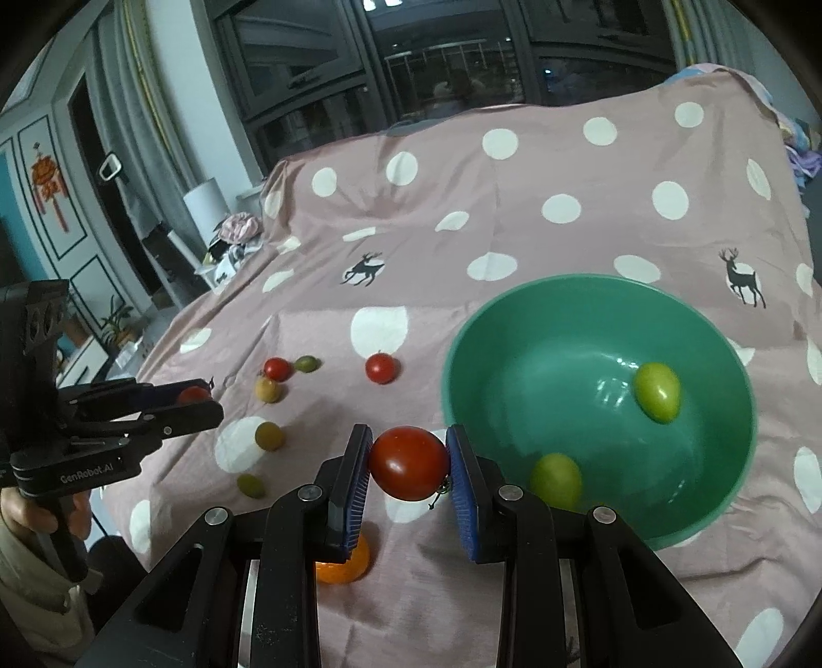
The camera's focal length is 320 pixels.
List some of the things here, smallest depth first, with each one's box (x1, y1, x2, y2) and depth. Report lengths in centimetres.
orange fruit: [315, 533, 370, 584], 15.7 cm
green fruit: [529, 453, 583, 511], 16.0 cm
green fruit: [633, 363, 681, 424], 18.0 cm
green fruit: [237, 474, 265, 499], 23.0 cm
green bowl: [442, 275, 756, 549], 25.1 cm
green fruit: [293, 355, 320, 373], 33.8 cm
white paper towel roll: [183, 178, 230, 247], 97.7 cm

